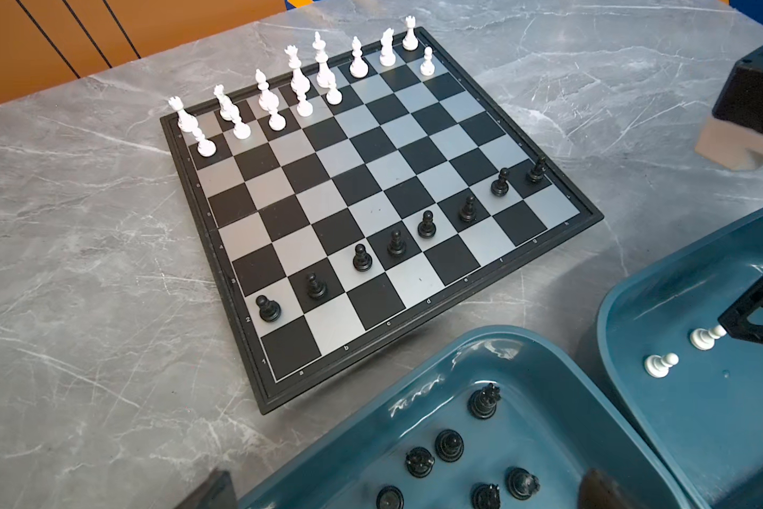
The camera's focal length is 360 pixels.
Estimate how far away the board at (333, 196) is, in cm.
34.7
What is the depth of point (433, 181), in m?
0.334
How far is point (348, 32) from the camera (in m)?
0.474
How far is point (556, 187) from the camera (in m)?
0.332
